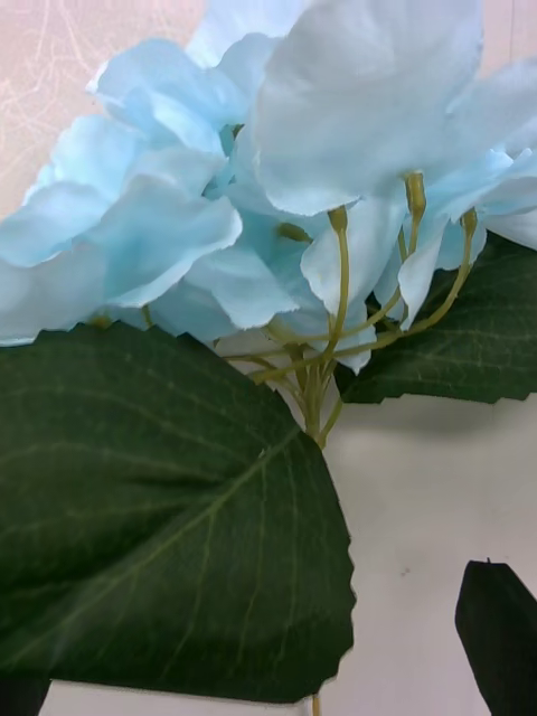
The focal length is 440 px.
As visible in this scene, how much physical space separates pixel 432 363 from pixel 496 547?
0.367 feet

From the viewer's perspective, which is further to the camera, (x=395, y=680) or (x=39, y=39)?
(x=395, y=680)

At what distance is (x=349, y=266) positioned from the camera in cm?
9.0

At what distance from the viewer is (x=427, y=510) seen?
0.173 m

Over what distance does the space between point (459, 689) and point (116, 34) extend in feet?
0.922

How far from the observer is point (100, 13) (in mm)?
138

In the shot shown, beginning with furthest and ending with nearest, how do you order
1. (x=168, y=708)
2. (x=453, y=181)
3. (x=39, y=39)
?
(x=168, y=708) → (x=39, y=39) → (x=453, y=181)

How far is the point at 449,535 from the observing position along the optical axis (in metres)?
0.175

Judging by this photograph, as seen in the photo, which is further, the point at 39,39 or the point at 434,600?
the point at 434,600

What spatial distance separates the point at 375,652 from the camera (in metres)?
0.176

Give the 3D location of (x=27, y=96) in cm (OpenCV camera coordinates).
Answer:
(-7.6, -8.3, 13.7)

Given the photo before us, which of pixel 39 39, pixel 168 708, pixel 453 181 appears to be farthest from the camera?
pixel 168 708

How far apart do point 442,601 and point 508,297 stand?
131 mm

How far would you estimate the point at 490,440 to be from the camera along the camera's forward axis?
0.569 feet

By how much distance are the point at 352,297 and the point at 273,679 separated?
7.6 centimetres

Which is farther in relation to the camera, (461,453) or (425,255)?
(461,453)

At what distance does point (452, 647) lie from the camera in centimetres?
18.1

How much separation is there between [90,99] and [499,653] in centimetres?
18.1

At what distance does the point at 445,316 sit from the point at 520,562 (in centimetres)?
12.9

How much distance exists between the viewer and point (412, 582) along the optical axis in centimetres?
17.5

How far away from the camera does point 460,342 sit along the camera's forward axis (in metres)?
0.115

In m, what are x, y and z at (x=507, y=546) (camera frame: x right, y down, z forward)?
(0.100, 0.078, 0.180)

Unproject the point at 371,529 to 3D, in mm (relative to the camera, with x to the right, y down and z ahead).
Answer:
(41, 67, 170)
